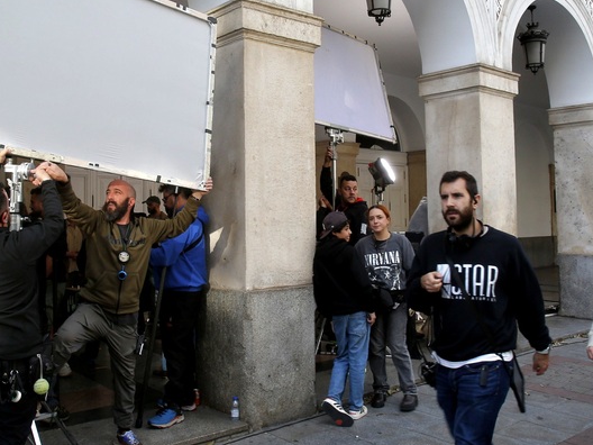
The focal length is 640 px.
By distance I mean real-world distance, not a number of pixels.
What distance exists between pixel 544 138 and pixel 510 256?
16.6m

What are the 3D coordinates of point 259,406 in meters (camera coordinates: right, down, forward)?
(-0.29, 1.41, 4.96)

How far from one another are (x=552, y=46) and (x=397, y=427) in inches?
276

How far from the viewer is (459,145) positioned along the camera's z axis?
755 cm

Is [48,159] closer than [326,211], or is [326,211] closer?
[48,159]

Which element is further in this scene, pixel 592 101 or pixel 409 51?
pixel 409 51

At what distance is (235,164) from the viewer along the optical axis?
505cm

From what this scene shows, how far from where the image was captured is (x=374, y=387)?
18.8 ft

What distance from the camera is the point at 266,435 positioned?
487 centimetres

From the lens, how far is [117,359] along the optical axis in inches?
170

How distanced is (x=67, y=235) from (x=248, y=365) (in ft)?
6.38

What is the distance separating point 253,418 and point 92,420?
4.05ft

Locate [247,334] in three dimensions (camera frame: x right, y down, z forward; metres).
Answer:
(-0.38, 0.85, 4.93)

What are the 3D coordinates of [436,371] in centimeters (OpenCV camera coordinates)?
(70, 75, 329)

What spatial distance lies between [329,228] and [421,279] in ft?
6.87

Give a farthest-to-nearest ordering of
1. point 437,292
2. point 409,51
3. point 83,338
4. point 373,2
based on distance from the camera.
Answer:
point 409,51, point 373,2, point 83,338, point 437,292

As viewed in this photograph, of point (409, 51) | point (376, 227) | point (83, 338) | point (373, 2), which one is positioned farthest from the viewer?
point (409, 51)

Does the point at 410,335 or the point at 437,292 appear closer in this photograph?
the point at 437,292

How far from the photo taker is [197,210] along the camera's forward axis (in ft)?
15.7

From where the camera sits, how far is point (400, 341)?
5.62 metres

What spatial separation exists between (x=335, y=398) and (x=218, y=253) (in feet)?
4.94

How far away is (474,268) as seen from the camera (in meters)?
3.16

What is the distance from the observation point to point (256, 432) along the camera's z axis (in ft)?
16.1
